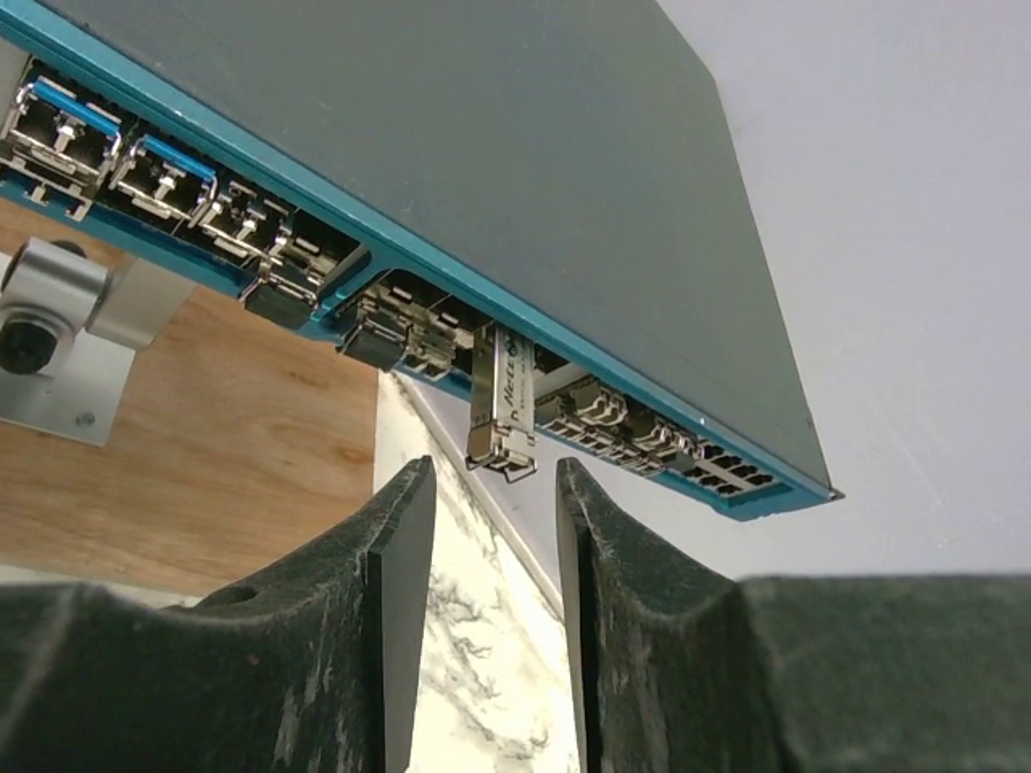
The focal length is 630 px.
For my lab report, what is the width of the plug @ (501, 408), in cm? I'd say 1.5 cm.
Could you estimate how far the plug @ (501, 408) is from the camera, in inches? Approximately 5.7 in.
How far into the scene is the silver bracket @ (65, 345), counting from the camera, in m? That's 0.314 m.
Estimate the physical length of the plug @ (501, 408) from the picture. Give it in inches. That's around 1.4 in.
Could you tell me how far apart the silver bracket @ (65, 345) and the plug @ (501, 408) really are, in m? Around 0.282 m.
